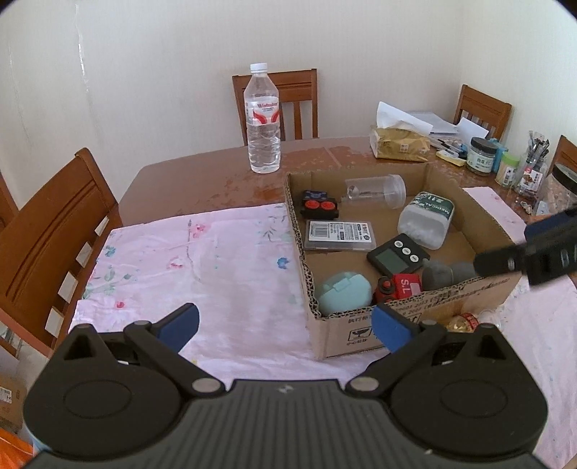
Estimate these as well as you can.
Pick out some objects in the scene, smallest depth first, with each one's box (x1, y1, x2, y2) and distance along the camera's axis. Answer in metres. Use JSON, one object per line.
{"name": "red and black object", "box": [373, 276, 398, 304], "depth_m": 0.243}
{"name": "red and black object", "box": [392, 273, 422, 299], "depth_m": 0.245}
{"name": "black digital device", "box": [367, 233, 430, 277], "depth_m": 0.296}
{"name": "cardboard box", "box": [284, 163, 521, 359], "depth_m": 0.303}
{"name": "clear plastic case", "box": [304, 220, 376, 251], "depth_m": 0.327}
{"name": "red and black object", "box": [300, 197, 339, 220], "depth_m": 0.351}
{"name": "clear plastic cup", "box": [345, 174, 406, 209], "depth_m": 0.366}
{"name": "clear plastic water bottle", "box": [244, 63, 281, 174], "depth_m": 0.429}
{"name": "glass jar", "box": [466, 137, 498, 176], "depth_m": 0.474}
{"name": "brown wooden chair", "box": [454, 84, 512, 140], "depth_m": 0.963}
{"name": "brown wooden chair", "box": [232, 69, 318, 146], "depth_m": 1.074}

